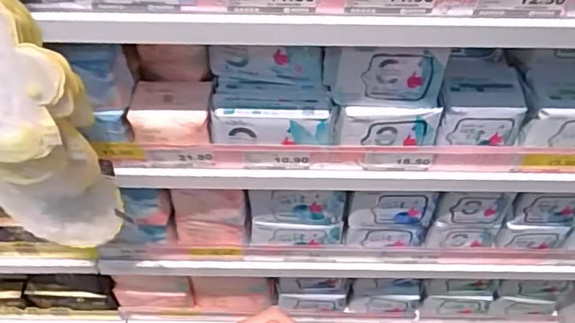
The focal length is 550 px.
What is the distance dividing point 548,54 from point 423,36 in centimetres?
30.5

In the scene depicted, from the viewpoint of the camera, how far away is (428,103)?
2.338 feet

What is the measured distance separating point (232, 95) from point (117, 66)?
0.503 ft

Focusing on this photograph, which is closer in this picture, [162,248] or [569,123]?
[569,123]

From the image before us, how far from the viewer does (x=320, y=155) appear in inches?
29.72

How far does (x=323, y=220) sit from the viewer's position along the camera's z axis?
892 mm

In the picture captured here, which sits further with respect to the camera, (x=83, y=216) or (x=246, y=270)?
(x=246, y=270)

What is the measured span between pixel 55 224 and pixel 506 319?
0.955 metres

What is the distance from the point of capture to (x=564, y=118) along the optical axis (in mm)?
734

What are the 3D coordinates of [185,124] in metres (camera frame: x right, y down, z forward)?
(-0.134, -0.049, 0.719)

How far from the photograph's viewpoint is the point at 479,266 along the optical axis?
100.5cm

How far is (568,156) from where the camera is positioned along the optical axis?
0.772 meters

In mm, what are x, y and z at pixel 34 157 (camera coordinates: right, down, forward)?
(-296, -5, 638)

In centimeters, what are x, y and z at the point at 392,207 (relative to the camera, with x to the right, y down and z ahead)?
(16.5, 7.2, 85.8)

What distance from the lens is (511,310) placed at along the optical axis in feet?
3.867

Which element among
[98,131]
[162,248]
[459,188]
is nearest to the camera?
[98,131]

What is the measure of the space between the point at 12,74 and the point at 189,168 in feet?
0.869

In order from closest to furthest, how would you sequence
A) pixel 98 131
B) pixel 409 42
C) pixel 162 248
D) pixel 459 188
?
1. pixel 409 42
2. pixel 98 131
3. pixel 459 188
4. pixel 162 248

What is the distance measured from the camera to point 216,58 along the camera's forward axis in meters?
0.740

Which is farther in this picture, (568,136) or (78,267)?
(78,267)

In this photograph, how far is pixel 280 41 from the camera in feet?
1.926

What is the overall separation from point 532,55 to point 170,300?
81.9cm

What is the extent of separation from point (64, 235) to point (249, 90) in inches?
14.45
